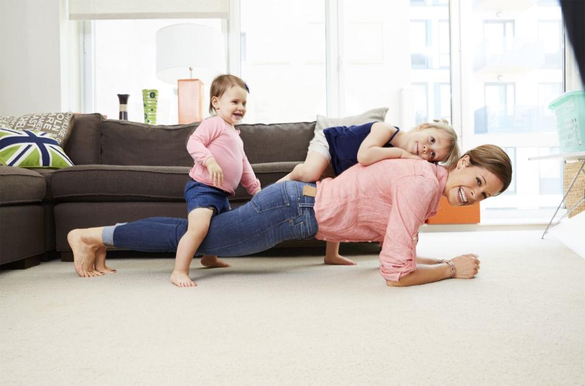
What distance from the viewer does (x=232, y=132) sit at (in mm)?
1766

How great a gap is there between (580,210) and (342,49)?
8.04 ft

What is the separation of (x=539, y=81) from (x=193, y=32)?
3330mm

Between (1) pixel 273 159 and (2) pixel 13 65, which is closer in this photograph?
(1) pixel 273 159

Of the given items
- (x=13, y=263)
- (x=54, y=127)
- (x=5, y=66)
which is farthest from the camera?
(x=5, y=66)

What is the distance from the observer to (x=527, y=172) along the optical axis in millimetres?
4562

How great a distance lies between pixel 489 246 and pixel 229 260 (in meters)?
1.44

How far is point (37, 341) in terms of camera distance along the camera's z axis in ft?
3.03

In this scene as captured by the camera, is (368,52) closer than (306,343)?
No

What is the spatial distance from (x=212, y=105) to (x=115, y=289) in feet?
2.53

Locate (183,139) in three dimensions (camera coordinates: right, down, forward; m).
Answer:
(-0.67, -0.33, 2.78)

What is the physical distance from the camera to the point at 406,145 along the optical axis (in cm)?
156

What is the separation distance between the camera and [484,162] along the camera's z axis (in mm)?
1339

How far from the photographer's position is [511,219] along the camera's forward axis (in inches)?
164

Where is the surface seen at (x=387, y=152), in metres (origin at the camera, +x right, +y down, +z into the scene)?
(0.31, -0.13, 1.49)

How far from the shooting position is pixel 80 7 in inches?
160

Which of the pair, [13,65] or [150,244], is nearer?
[150,244]

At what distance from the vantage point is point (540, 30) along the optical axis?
4391mm

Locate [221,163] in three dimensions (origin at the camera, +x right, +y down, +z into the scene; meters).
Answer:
(-0.27, -0.11, 1.72)

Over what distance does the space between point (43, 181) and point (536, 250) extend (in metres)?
2.41

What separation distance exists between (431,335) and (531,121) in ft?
13.7

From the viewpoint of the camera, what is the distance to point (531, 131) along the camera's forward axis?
4.38m

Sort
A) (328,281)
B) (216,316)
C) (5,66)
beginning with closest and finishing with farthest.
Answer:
(216,316) → (328,281) → (5,66)
